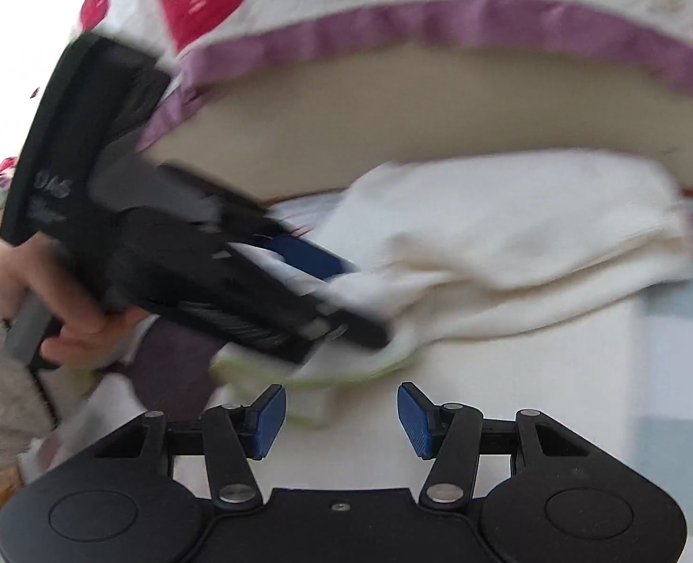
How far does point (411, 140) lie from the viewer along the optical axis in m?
0.350

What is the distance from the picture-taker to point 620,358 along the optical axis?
158 mm

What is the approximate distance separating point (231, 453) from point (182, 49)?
1.488ft

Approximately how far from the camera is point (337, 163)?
0.414 meters

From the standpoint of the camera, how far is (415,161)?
36.6 centimetres

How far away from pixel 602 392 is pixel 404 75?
0.313 metres

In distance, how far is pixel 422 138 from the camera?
34.3cm

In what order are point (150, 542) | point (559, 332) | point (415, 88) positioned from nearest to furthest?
1. point (150, 542)
2. point (559, 332)
3. point (415, 88)

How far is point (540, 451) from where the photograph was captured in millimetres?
69

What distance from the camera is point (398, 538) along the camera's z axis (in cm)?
4.4

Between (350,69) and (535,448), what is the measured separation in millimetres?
359

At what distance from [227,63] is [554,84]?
1.117 ft

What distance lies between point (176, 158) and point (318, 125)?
286mm

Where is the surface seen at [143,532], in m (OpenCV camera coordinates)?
(-0.033, 0.039, 0.038)

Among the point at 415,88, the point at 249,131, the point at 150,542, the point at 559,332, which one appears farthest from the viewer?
the point at 249,131

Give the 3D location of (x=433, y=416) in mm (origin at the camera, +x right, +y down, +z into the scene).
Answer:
(27, 41, 98)

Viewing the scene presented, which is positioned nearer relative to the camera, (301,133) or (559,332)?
(559,332)

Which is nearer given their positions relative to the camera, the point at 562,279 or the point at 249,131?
the point at 562,279

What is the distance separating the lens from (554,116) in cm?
25.5

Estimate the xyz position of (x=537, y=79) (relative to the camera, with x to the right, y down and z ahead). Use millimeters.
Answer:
(169, -183, 238)

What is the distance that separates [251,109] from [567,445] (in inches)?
17.91

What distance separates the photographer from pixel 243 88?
372 mm

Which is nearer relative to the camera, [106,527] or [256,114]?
[106,527]
